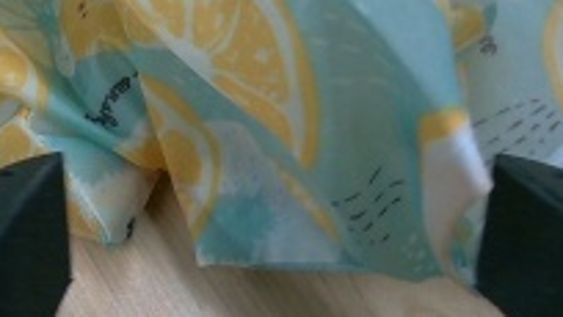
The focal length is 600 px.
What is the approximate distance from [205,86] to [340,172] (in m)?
0.031

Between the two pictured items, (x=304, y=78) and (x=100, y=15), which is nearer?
(x=304, y=78)

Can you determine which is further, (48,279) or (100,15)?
(100,15)

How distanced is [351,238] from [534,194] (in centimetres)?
4.3

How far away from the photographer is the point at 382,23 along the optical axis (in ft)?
0.294

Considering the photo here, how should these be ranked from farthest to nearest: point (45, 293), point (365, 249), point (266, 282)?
point (266, 282), point (365, 249), point (45, 293)

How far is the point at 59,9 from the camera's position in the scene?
0.131 metres

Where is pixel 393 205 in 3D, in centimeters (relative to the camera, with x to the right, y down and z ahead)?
(1.8, 0.8, 10.0)

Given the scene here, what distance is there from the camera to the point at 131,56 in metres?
0.124

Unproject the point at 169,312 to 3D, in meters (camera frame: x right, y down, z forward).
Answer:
(-0.026, 0.036, 0.137)

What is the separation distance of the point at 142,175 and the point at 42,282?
0.061 meters

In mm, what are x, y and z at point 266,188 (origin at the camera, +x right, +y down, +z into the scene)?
(-3, 6, 117)

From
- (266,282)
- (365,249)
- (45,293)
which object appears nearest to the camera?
(45,293)

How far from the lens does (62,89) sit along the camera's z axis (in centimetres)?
13.3

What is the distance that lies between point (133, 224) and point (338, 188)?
0.185 ft

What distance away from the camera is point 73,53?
0.433 ft

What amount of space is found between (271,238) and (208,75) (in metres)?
0.034

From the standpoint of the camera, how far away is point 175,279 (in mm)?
141

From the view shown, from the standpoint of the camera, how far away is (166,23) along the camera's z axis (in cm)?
11.3

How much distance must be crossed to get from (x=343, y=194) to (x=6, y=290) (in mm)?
66

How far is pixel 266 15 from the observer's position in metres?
0.094

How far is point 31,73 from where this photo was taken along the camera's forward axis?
0.133m

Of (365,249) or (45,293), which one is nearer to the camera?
(45,293)
